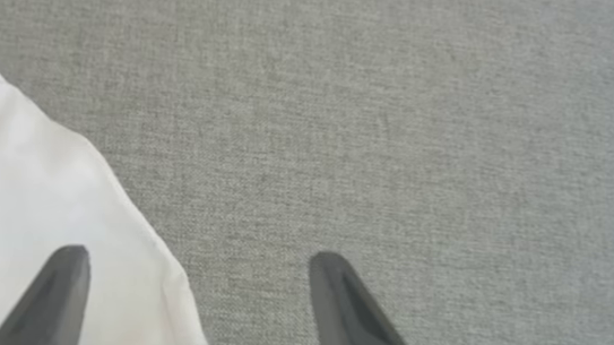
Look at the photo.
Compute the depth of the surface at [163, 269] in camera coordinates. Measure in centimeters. approx. 13.9 cm
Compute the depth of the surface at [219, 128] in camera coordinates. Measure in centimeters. approx. 16.9 cm
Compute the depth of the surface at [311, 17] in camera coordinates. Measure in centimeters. approx. 19.7 cm
